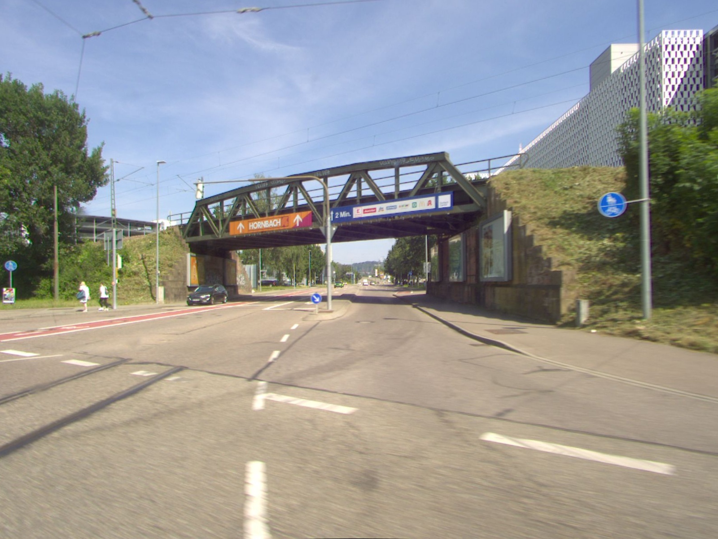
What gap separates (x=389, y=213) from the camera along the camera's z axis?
27.0m

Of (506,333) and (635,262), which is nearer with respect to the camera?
(506,333)

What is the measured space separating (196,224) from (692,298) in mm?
37629

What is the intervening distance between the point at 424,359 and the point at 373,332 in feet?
15.4

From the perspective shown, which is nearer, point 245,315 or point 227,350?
point 227,350

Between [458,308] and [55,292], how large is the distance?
31879 mm

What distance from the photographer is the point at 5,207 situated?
3283 centimetres

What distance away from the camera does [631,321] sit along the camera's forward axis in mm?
11271

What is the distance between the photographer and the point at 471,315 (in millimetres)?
18384

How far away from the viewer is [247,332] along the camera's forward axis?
13.4m

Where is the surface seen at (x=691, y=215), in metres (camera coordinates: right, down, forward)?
(9.17, -1.42, 12.27)

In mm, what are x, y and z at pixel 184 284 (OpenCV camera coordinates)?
(-15065, 1237, 37726)

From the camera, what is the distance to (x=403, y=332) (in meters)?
13.5

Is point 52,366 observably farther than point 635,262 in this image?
No

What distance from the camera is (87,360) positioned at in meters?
8.61

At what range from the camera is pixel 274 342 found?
11.2 metres

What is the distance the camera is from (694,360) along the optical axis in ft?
26.9

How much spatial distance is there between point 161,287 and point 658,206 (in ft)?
104

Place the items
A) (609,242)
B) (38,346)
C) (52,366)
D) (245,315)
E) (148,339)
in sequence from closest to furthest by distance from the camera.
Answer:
(52,366), (38,346), (148,339), (609,242), (245,315)

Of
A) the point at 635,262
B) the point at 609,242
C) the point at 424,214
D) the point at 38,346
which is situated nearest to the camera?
the point at 38,346

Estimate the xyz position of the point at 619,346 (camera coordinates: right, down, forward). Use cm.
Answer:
(565, 161, 961)

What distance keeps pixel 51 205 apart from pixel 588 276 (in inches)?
1652

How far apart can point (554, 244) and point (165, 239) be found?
113 feet
